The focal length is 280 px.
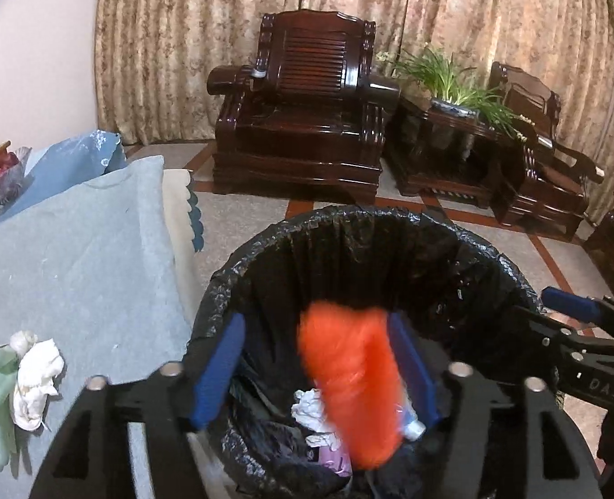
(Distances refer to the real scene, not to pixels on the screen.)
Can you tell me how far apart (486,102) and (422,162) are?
58.2cm

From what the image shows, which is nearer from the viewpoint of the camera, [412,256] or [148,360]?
[148,360]

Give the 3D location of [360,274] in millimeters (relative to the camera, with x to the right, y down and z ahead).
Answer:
(66, 31, 338)

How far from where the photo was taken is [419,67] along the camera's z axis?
1224mm

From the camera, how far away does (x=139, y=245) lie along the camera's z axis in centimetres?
25.0

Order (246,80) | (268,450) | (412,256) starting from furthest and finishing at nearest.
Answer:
(246,80), (412,256), (268,450)

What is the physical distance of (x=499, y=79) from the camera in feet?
4.26

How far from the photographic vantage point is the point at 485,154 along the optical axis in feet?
4.71

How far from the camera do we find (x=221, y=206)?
1252mm

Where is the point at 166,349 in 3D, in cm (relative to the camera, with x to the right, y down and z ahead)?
(-10.5, 7.4, 17.7)

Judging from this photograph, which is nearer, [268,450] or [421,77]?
[268,450]

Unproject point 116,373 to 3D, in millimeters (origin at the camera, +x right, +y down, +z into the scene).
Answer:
(-154, 99, 167)

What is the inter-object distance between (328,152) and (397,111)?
839mm

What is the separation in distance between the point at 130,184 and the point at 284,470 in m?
0.40

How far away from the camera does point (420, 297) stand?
1.092ft

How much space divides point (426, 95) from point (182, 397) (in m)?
1.88

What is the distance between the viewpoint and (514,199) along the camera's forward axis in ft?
4.02

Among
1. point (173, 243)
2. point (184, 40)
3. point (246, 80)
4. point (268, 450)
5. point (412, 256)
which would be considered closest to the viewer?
point (268, 450)

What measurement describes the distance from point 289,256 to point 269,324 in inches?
2.95

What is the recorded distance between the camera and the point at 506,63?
50.09 inches

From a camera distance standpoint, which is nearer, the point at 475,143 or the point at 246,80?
the point at 246,80

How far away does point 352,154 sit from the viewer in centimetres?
115.6

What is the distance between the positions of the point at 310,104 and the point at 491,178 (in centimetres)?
120.3
